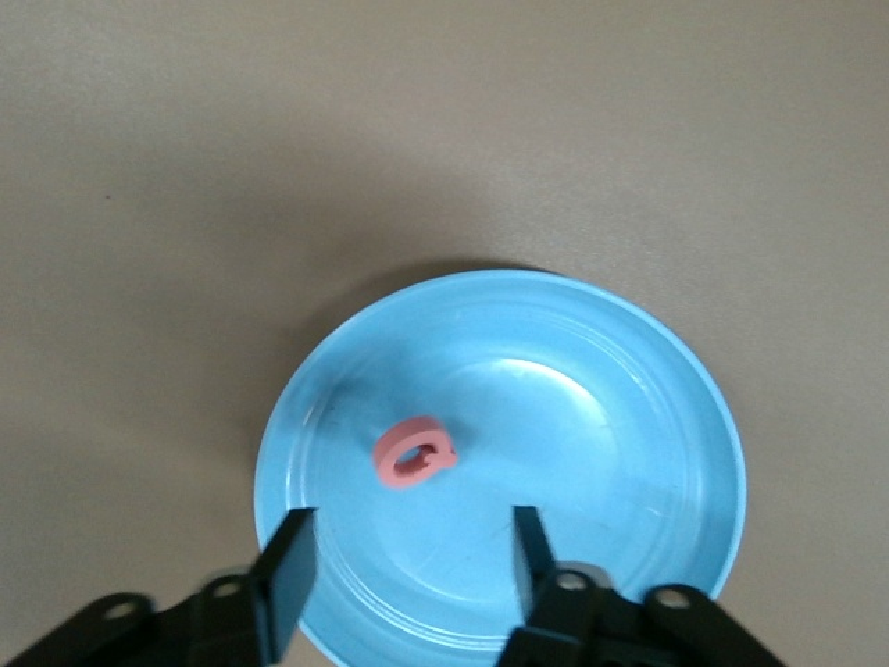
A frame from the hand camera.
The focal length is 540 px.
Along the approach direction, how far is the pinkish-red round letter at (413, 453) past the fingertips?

67 mm

